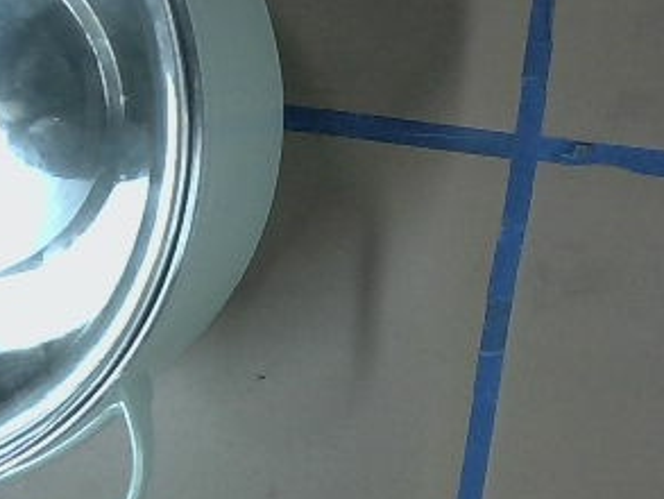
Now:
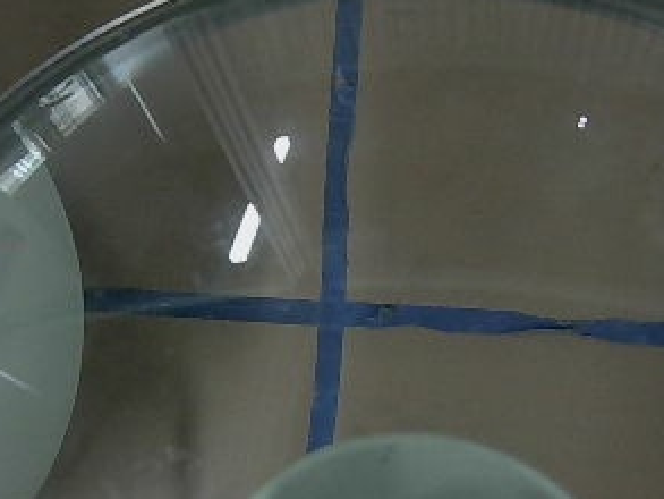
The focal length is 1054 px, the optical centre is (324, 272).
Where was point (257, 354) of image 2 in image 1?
[447, 184]
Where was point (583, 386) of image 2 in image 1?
out of view
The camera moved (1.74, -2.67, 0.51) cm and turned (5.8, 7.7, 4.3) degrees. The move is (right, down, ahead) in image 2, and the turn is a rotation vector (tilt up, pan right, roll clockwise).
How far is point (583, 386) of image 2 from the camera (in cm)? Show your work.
Same point in image 1: out of view, so can't triangulate
Estimated depth ≈ 41.6 cm
